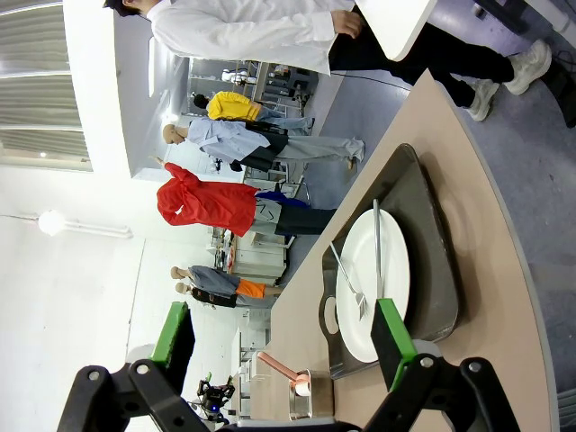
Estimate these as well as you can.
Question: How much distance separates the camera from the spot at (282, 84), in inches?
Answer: Somewhere near 175 inches.

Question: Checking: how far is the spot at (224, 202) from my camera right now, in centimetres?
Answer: Approximately 240 centimetres.

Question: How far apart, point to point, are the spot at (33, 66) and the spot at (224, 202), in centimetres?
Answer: They're about 334 centimetres apart.

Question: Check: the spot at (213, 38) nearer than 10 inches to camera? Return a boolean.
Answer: False

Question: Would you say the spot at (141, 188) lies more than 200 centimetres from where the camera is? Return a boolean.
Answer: True

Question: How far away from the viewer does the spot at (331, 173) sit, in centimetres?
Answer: The spot at (331, 173) sits about 326 centimetres away.

